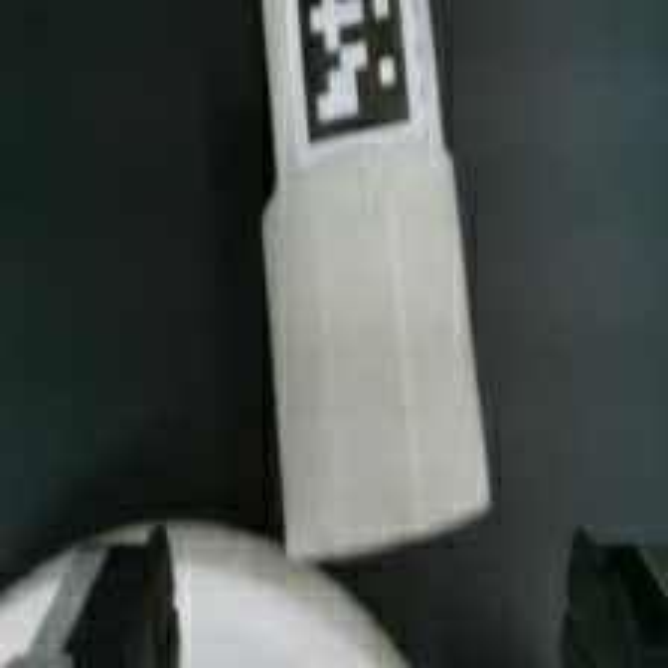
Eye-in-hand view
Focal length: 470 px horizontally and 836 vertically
[request] Would you say point <612, 365> or point <82, 606> is farther from the camera? Answer in a sentence.
[reply] The more distant is point <612, 365>.
[request] What's the camera's distance to point <439, 597>? Answer in a sentence.
[reply] That's 0.123 metres.
[request] Point <207, 162> is how far from the camera? Tell me briefly.
[reply] Maybe 0.121 metres.
[request] Find which of point <296, 359> and point <58, 177> lies farther from the camera. Answer in a sentence.
[reply] Point <58, 177> is the more distant one.
[request] What's the z-distance of point <541, 222> from the camera? Tell me briefly.
[reply] Maybe 0.125 metres.
[request] How far from point <541, 222> is point <439, 597>? Answer in a sentence.
[reply] I'd say 0.062 metres.
[request] For the log: distance between point <82, 606> and point <207, 162>? Tell me briefly.
[reply] About 0.070 metres.
